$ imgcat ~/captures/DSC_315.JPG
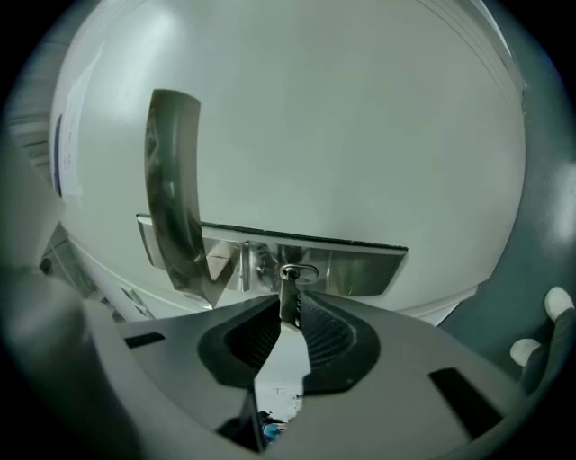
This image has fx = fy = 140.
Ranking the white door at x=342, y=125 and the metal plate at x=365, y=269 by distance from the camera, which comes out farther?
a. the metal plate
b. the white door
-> a
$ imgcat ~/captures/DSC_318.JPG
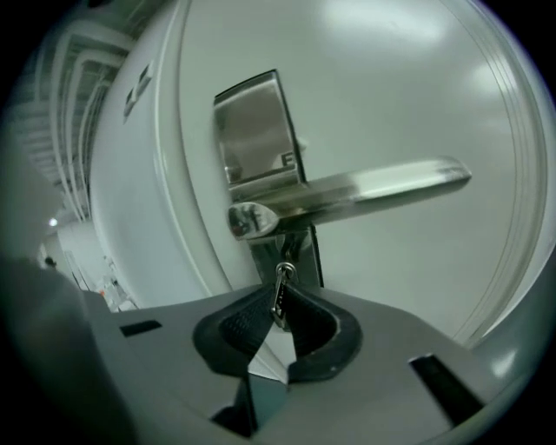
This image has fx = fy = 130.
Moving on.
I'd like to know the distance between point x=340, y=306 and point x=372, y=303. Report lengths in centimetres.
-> 2.0cm
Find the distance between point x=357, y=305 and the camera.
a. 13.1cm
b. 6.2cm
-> b
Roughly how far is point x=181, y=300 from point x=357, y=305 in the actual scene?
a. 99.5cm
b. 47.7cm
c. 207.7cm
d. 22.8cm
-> b
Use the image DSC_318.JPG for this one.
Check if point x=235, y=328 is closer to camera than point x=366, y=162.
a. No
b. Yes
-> b
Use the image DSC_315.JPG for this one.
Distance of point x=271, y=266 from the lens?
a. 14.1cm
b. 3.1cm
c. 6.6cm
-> a
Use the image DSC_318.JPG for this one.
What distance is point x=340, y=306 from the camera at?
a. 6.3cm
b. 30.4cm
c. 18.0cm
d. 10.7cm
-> a
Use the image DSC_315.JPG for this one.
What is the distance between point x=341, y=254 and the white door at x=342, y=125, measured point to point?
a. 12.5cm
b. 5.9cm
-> a
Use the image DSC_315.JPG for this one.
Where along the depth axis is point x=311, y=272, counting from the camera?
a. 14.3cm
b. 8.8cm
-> a
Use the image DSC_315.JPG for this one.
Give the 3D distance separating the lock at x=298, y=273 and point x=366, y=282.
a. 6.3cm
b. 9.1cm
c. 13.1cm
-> b
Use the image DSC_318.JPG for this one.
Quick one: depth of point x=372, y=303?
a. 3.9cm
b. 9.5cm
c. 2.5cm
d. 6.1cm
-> d
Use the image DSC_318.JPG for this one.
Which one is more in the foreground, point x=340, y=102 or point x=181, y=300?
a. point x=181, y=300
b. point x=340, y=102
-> b
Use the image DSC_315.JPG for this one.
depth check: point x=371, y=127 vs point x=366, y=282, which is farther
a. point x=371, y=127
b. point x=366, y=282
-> b
